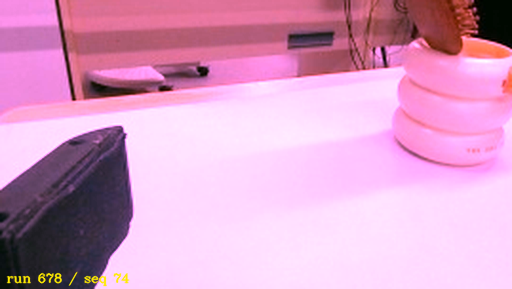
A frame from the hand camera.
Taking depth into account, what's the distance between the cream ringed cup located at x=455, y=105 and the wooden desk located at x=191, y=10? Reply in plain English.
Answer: The distance is about 49.4 inches.
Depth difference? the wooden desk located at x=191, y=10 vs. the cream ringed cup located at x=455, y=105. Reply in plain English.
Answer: The wooden desk located at x=191, y=10 is farther by 43.6 inches.
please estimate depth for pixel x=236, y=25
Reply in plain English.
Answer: 60.2 inches or so.
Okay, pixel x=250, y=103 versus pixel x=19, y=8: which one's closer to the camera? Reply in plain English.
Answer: That's pixel x=250, y=103.
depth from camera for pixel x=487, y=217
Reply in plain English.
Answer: It's roughly 11.9 inches from the lens.
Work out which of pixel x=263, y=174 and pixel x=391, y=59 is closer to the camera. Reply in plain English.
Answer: I'd say pixel x=263, y=174.
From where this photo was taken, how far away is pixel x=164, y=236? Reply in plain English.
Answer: The camera is 11.0 inches from pixel x=164, y=236.
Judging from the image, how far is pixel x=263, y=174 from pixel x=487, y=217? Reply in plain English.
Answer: Approximately 6.9 inches.
